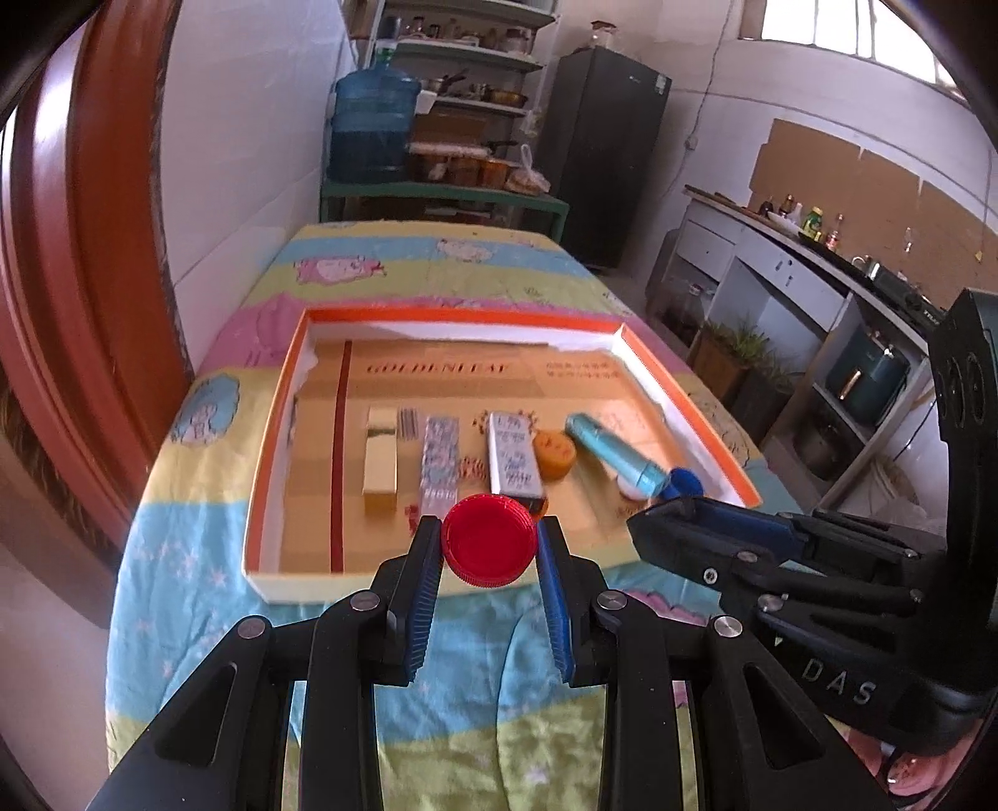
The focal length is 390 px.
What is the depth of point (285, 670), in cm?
6.1
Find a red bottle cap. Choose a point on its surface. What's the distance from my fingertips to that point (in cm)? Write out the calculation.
Where the fingertips would meet: pixel (491, 527), depth ≈ 13.1 cm
Red bottle cap: pixel (490, 533), depth ≈ 11.9 cm
Ahead = object depth − fingertip depth = 11.9 − 13.1 = -1.2 cm
Right of the fingertips ≈ 0.0 cm
Down from the fingertips ≈ -0.1 cm
Distance = √(ahead² + right² + down²) = √((-1.2)² + 0.0² + (-0.1)²) = 1.2 cm
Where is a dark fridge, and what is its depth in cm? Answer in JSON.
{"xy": [591, 119], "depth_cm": 160.1}
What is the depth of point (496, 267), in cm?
51.2
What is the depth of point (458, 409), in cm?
26.0
